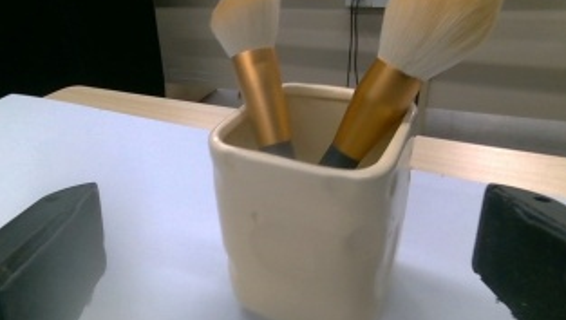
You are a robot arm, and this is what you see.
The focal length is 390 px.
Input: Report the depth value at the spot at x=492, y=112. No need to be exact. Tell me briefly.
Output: The distance from the camera to the spot at x=492, y=112 is 136 centimeters.
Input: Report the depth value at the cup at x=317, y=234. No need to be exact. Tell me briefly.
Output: The distance from the camera to the cup at x=317, y=234 is 16 centimeters.
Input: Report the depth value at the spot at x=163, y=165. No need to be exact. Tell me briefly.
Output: The distance from the camera to the spot at x=163, y=165 is 36 centimeters.
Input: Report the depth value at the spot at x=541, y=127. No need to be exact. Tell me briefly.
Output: The distance from the camera to the spot at x=541, y=127 is 135 centimeters.
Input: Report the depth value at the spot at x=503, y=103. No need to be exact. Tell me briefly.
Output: The distance from the camera to the spot at x=503, y=103 is 133 centimeters.
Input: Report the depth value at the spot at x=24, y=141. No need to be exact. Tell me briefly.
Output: The distance from the camera to the spot at x=24, y=141 is 42 centimeters.
